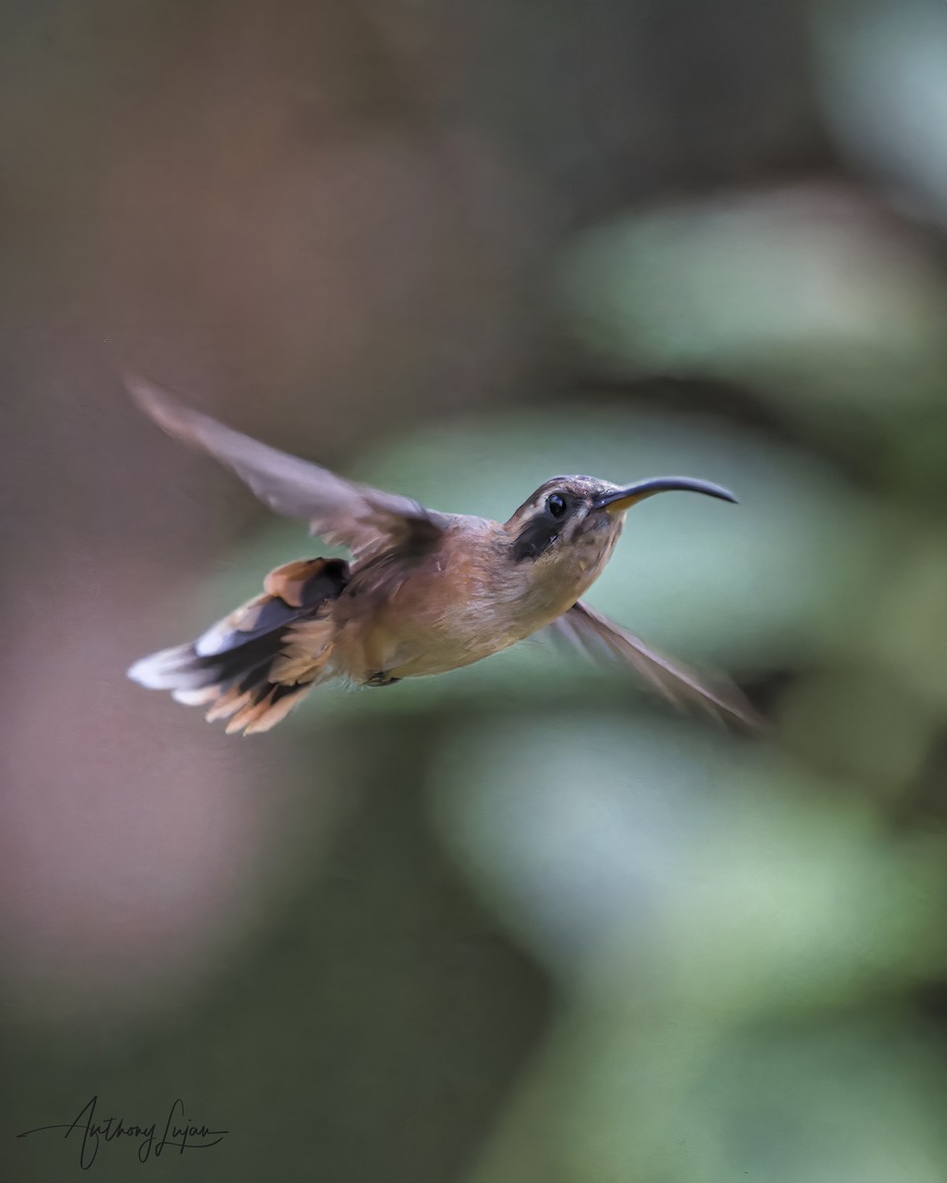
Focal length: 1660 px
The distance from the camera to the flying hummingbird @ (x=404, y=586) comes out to 31.5cm.
